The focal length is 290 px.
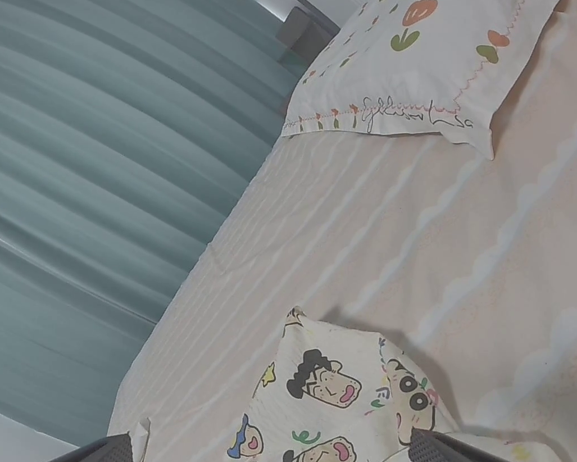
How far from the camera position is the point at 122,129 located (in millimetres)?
1209

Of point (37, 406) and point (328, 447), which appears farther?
point (37, 406)

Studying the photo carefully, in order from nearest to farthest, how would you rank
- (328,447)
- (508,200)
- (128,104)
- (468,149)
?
(328,447) < (508,200) < (468,149) < (128,104)

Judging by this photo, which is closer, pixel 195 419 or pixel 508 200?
pixel 508 200

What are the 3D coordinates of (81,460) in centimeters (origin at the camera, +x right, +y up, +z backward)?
(-5.0, -5.3, -4.5)

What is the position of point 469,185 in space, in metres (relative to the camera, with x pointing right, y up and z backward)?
(0.157, 0.045, -0.237)

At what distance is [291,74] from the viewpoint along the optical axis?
4.543 ft

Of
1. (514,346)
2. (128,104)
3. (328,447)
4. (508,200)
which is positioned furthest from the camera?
(128,104)

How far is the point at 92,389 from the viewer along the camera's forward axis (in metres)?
1.539

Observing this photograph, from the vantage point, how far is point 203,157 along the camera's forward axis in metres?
1.346

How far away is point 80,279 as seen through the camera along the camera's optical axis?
132.3 cm

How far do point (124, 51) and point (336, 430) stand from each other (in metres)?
1.544

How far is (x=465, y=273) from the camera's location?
0.194 m

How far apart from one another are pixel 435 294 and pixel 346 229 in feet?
0.549

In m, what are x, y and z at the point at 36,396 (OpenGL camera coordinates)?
(-1.859, -1.125, -1.432)

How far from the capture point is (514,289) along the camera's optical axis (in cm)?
15.7

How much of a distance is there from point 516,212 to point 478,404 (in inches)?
5.31

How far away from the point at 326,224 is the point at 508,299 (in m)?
0.275

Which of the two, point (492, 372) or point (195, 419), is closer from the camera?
point (492, 372)

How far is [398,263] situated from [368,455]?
0.536 feet

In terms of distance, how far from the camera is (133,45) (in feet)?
3.677

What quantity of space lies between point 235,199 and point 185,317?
0.734 metres

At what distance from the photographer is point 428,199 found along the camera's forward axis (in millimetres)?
270
